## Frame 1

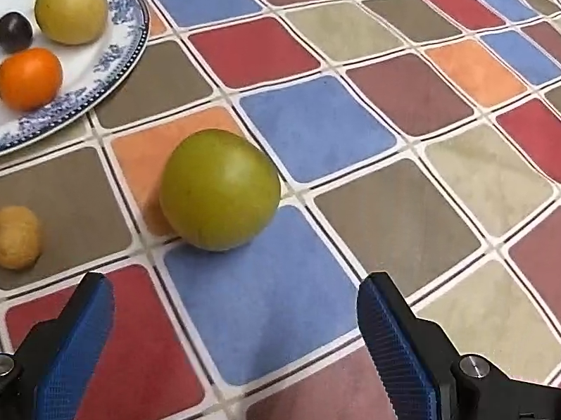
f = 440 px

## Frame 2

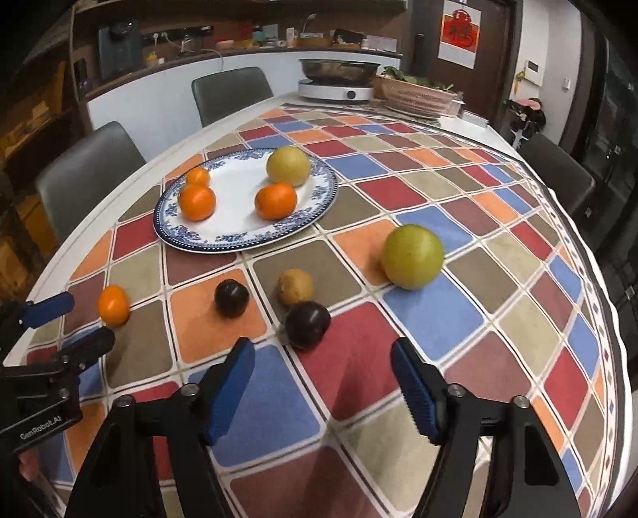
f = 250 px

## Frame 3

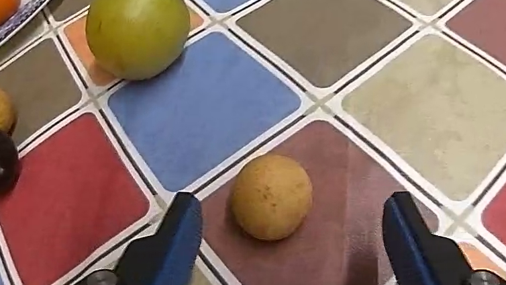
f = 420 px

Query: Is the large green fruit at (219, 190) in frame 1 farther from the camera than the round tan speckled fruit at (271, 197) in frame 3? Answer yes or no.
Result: yes
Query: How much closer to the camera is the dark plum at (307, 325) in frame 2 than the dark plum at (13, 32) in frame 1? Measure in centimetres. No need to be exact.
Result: 11 centimeters
